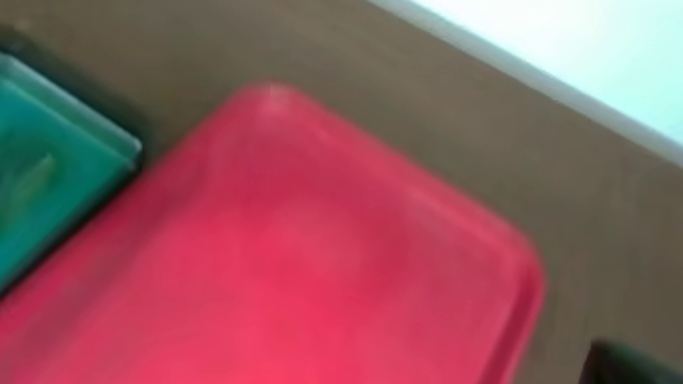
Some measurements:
Prompt: Which object, point (237, 49) or point (225, 259), has more distance to the camera?
Response: I'd go with point (237, 49).

Prompt: Point (67, 41) is how far from the camera (inches)? Roughly is fine.
Response: 23 inches, roughly.

Prompt: hey which is further back, point (559, 187) or point (383, 361)
Response: Point (559, 187) is further away.

Prompt: how far away is point (261, 127) from the camera in this shot
(Unit: inches) Roughly is fine.
Response: Around 23 inches.

Prompt: What's the depth of point (537, 329) in this frame (inches)? Roughly is fine.
Response: Roughly 22 inches from the viewpoint.

Prompt: Straight-line distance, point (559, 187) to point (225, 259) (inches)? Roughly is fine.
Response: About 13 inches apart.

